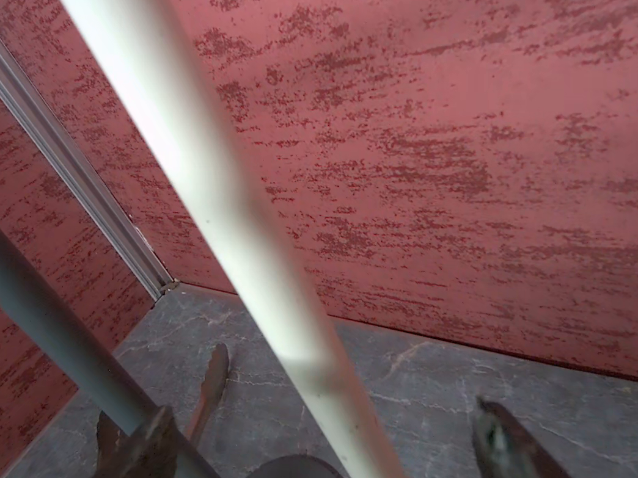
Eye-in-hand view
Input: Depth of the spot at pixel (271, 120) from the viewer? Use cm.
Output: Roughly 35.7 centimeters.
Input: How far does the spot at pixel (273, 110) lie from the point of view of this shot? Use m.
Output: 0.348 meters, roughly.
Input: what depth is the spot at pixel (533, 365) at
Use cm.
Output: 37.3 centimeters or so.
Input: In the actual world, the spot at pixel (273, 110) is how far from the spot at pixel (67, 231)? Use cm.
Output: My estimate is 45.3 centimeters.
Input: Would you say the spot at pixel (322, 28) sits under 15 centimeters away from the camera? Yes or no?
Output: no
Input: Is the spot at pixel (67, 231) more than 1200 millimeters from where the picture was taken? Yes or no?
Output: no
